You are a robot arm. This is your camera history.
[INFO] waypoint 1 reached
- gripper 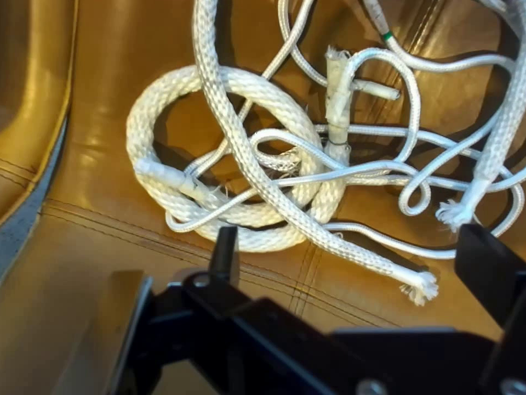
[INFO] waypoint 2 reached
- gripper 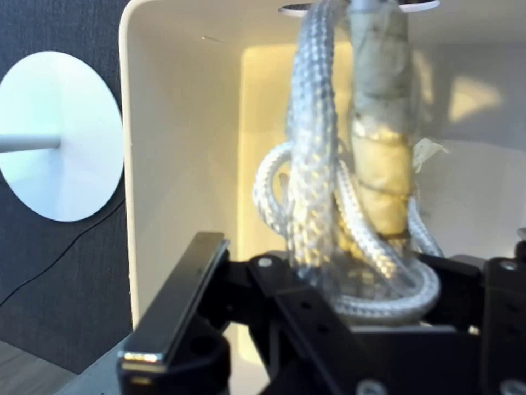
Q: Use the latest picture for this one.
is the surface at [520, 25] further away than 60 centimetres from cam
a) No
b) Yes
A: a
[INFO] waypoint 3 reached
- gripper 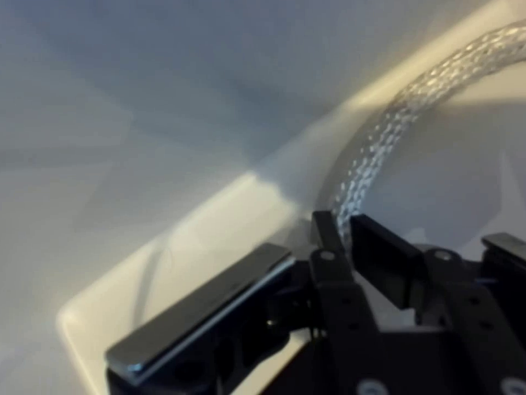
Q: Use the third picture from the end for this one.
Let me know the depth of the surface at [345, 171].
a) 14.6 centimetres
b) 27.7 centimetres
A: b
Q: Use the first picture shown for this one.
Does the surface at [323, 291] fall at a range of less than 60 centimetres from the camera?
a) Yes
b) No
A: a
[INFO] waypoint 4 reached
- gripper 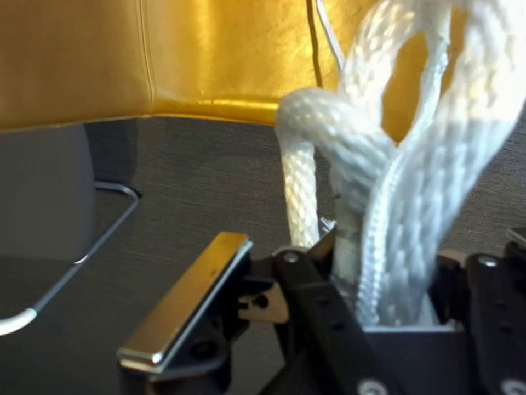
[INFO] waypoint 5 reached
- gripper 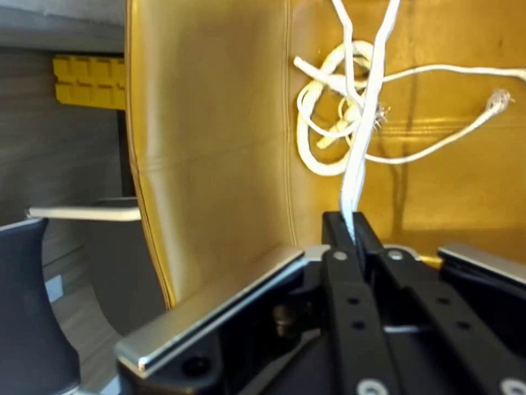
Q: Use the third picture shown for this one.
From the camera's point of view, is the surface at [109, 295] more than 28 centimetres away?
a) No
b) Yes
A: a
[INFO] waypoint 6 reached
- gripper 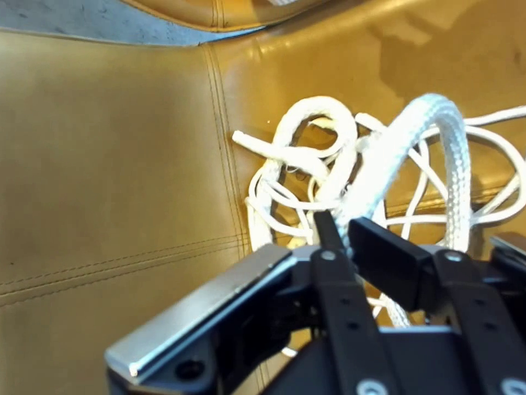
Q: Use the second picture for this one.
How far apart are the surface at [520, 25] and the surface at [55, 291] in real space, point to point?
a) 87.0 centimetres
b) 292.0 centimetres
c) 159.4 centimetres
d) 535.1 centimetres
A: c
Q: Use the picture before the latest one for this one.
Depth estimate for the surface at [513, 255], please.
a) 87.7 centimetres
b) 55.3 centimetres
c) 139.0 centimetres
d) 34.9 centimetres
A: b
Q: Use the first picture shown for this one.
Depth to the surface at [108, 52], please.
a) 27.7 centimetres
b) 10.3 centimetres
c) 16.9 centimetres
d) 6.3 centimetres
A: a
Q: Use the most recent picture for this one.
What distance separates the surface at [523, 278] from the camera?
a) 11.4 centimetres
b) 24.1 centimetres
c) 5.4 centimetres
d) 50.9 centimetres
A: a
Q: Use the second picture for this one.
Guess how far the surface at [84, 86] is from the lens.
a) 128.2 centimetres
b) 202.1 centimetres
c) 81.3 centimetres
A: a
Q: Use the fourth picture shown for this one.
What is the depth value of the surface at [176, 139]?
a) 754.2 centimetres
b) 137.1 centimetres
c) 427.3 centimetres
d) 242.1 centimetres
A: b
